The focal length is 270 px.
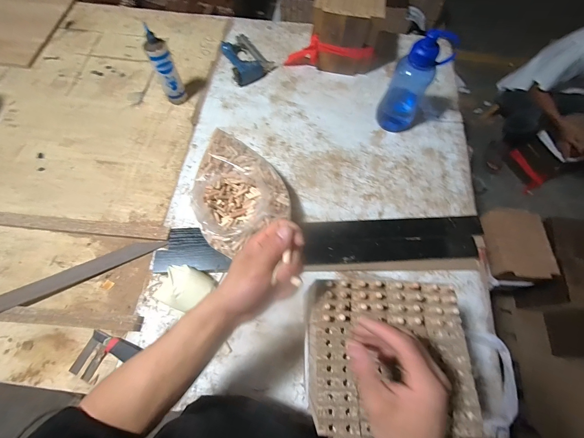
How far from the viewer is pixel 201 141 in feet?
2.60

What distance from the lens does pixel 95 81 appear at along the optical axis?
0.85 m

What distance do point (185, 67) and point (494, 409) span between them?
1211mm

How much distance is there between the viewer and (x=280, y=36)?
0.97 m

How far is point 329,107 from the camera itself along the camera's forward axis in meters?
0.84

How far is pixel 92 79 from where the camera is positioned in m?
0.86

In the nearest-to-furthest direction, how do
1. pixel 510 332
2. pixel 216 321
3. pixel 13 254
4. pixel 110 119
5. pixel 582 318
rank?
pixel 216 321 < pixel 13 254 < pixel 110 119 < pixel 582 318 < pixel 510 332

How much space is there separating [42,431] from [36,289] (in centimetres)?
46.3

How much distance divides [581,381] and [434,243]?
143.3 cm

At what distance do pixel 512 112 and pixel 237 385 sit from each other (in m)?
1.98

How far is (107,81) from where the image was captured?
0.85 metres

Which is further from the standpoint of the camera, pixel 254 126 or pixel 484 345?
pixel 254 126

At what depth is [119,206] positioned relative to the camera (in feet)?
2.34

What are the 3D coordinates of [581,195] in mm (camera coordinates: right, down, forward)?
(1612, -130, 1498)

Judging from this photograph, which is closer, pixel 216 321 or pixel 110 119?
pixel 216 321

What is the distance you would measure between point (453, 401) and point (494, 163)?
1.86m

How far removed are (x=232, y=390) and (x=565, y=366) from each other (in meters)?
1.70

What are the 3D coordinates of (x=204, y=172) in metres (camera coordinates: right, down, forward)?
(-0.215, -0.114, 0.663)

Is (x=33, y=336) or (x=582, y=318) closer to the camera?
(x=33, y=336)

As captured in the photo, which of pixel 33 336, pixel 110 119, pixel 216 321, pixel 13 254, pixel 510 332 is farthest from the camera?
pixel 510 332

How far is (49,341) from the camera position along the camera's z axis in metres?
0.58

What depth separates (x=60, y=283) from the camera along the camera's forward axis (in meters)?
0.61

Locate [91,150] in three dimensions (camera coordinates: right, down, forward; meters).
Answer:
(-0.575, -0.198, 0.773)
